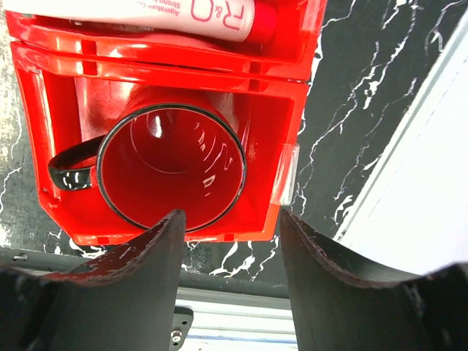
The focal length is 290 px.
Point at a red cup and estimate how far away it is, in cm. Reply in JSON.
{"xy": [172, 168], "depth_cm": 25.2}
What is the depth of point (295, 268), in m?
0.110
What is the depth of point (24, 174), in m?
0.242
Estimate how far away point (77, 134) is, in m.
0.222
